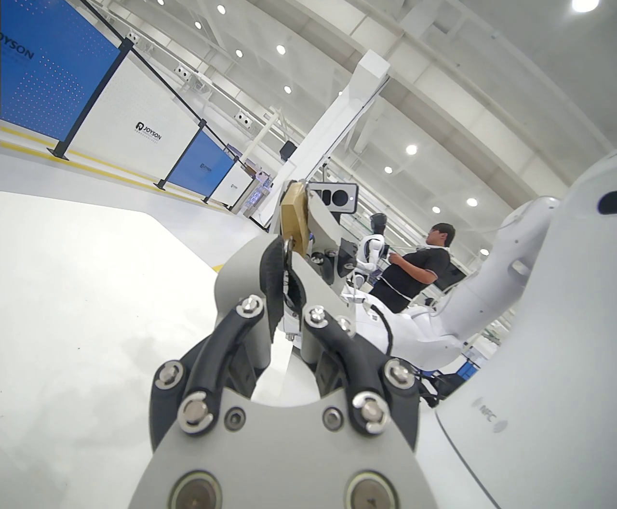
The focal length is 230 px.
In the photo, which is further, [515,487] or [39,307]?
[39,307]

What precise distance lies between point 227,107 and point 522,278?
7606mm

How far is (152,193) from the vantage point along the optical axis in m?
2.78

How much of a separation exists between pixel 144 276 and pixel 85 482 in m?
0.34

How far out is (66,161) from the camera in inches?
72.47

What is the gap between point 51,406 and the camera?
188 mm

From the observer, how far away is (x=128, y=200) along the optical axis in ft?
7.05

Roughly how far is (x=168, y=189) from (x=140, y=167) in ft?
2.39

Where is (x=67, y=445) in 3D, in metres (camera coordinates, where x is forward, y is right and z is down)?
(0.174, -0.193, 0.162)

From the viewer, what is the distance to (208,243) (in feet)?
9.28

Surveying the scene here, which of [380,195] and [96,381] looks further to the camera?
[380,195]

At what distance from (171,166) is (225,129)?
4.00 metres

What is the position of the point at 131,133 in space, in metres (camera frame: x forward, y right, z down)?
(2.315, -1.677, -1.297)

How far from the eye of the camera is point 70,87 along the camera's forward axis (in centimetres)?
157.3

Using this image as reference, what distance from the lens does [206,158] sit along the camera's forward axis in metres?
3.63

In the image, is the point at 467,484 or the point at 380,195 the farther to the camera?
the point at 380,195

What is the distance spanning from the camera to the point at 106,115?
1.98m

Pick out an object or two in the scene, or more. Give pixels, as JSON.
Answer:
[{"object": "brass lock", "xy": [295, 217]}, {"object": "key", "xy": [288, 247]}]
